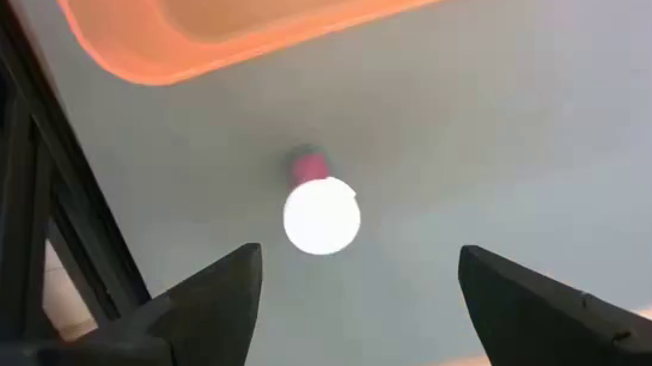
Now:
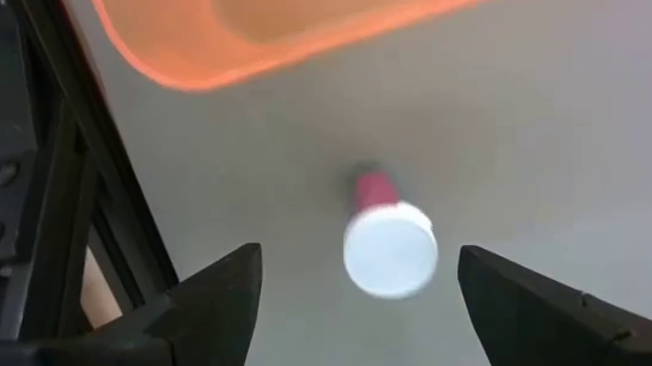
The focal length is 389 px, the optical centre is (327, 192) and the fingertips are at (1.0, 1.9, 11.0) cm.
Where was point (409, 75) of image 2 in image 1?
[340, 70]
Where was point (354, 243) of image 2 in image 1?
[293, 217]
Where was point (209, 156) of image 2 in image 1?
[161, 146]
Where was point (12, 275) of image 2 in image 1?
out of view
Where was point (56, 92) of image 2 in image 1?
[9, 85]
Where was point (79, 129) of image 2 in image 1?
[33, 120]
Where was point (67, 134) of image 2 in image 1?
[22, 124]
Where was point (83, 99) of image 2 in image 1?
[34, 92]
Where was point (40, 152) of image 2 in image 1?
out of view
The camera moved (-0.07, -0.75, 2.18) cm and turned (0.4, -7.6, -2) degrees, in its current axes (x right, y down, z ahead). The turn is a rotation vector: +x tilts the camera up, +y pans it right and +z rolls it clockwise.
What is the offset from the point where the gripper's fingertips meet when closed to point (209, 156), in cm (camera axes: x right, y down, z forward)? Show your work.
Same point in image 1: (161, 146)
Lens distortion: small, but the parallax is too slight for a reliable depth
Depth ≈ 17.0 cm
Right of the camera = (x - centre x) · depth / focal length = (209 - 327) · 17.0 / 389 = -5.2 cm
Down from the camera = (y - centre y) · depth / focal length = (156 - 192) · 17.0 / 389 = -1.6 cm
Offset = (right, down, depth) - fingertips = (-5.2, -1.6, 17.0) - (1.0, 1.9, 11.0) = (-6.2, -3.5, 6.0) cm
Between the fingers? no
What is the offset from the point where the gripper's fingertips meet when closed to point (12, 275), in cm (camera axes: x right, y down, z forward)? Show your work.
Same point in image 1: out of view, so can't triangulate
Depth ≈ 11.1 cm
Right of the camera = (x - centre x) · depth / focal length = (12 - 327) · 11.1 / 389 = -9.0 cm
Down from the camera = (y - centre y) · depth / focal length = (275 - 192) · 11.1 / 389 = 2.4 cm
Offset = (right, down, depth) - fingertips = (-9.0, 2.4, 11.1) - (1.0, 1.9, 11.0) = (-10.0, 0.5, 0.1) cm
Between the fingers? no
